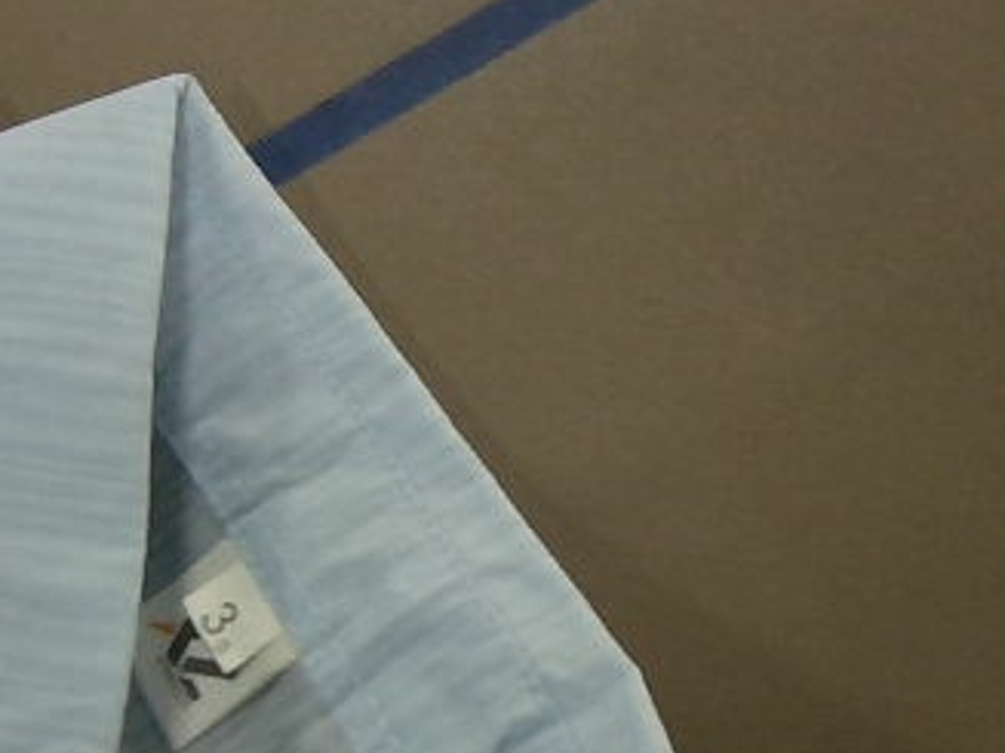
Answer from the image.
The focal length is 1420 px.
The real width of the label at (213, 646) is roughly 2.4 cm.
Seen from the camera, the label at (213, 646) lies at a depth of 22.4 cm.
